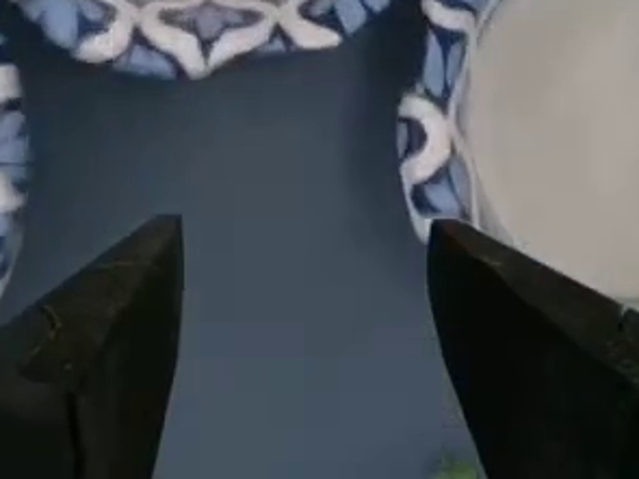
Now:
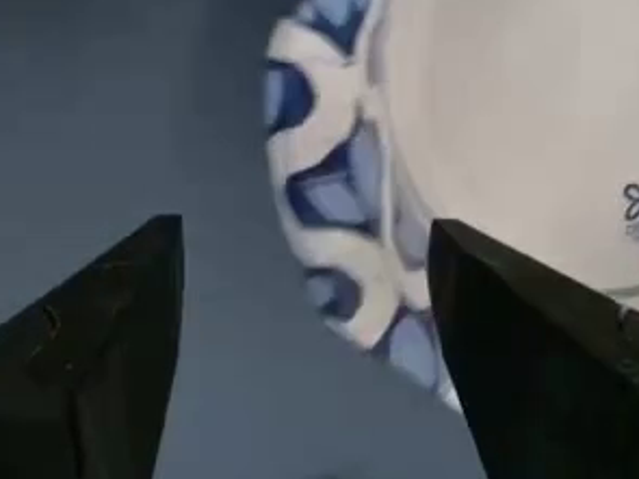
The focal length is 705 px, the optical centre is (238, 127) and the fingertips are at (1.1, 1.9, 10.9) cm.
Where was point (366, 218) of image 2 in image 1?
[462, 213]
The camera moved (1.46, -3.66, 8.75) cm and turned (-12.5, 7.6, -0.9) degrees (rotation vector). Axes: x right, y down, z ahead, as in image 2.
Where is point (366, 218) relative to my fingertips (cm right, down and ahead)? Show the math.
Same point in image 1: (462, 213)
Lens distortion: small
Without the rotation = (462, 213) rotated by (12.5, -7.6, 0.9) degrees = (362, 61)
Disparity in y = 61 − 218 = -157 px
Pixels from centre = 61 − 127 = -66 px
Depth = (focal length × move down − pixels from centre × move ahead) ÷ disparity = (705 × (-3.66) − (-66) × 8.75) ÷ (-157) = (-2580.3 − (-577.5)) ÷ (-157) = -2002.8 ÷ (-157) = 12.8 cm
Right of the camera = (x − centre x) × depth ÷ focal length = (366 − 238) × 12.8 ÷ 705 = 2.3 cm
Down from the camera = (y − centre y) × depth ÷ focal length = (218 − 127) × 12.8 ÷ 705 = 1.7 cm
From the fingertips = (right, down, depth) − fingertips = (2.3, 1.7, 12.8) − (1.1, 1.9, 10.9) = (1.2, -0.2, 1.9) cm
Is that point where the fingertips would close? no
